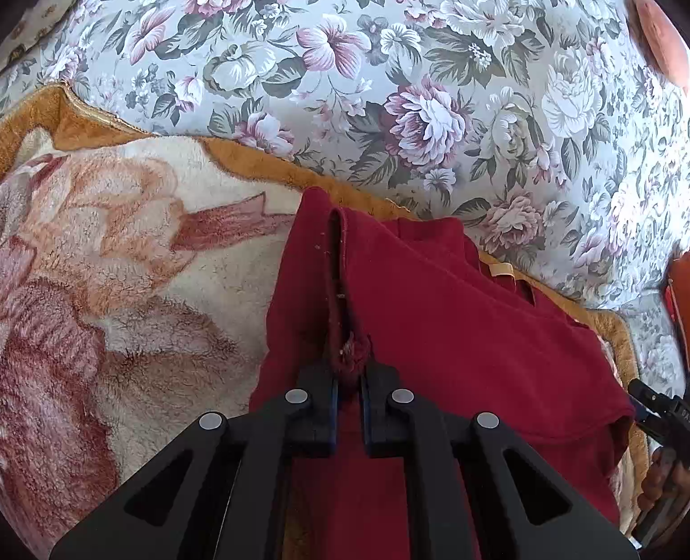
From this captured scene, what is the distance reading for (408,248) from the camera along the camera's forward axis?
0.152 metres

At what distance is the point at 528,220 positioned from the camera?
0.869ft

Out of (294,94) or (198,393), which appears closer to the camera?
(198,393)

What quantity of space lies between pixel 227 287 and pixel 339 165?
15.9 centimetres

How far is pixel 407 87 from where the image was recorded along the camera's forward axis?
19.5cm

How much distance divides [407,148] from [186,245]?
199 millimetres

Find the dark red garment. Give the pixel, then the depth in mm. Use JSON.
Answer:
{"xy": [439, 326], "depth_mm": 141}

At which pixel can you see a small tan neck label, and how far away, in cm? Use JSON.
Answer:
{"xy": [502, 268], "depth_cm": 25.9}

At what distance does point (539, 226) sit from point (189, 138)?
1.241ft

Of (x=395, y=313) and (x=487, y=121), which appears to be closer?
(x=395, y=313)

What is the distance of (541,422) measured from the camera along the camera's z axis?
124 mm

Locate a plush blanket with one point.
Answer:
(103,263)

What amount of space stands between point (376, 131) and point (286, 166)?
8.6cm

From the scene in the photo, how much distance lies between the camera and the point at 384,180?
0.250 m

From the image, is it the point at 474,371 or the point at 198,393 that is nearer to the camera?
the point at 198,393

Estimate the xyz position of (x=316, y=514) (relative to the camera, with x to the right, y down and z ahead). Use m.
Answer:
(-0.012, 0.097, 0.084)

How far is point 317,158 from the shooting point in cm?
23.8

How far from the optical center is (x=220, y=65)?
17.5 centimetres

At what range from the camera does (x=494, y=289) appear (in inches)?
6.96

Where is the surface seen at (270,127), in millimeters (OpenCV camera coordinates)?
(-68, -138, 217)
